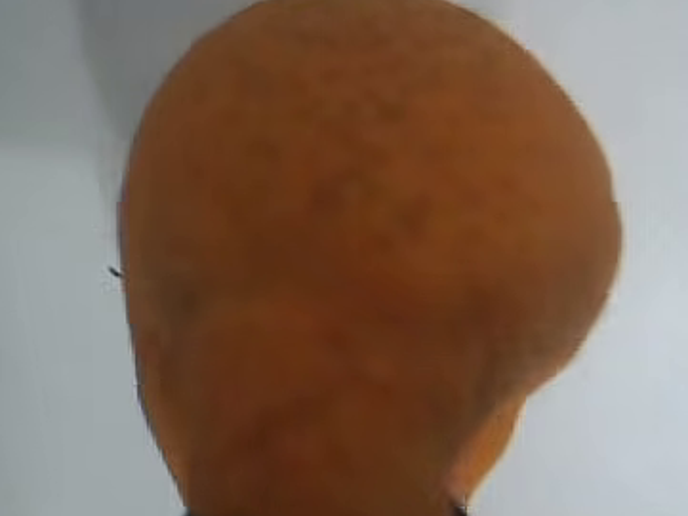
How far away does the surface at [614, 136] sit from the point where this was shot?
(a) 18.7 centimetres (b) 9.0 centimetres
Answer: a
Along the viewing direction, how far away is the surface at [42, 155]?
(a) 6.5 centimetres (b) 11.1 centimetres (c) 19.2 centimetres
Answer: c
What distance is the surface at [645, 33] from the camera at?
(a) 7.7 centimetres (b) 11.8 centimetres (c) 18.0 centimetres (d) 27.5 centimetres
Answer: c
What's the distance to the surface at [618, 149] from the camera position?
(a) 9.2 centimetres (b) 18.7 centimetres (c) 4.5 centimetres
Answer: b
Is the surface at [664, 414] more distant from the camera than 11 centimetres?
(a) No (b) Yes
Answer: b
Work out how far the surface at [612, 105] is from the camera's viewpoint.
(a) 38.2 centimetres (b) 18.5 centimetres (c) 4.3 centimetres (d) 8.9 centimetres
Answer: b
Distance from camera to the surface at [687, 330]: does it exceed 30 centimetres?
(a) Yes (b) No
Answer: b
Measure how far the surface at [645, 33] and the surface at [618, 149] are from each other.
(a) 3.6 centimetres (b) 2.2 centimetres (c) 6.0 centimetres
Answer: b
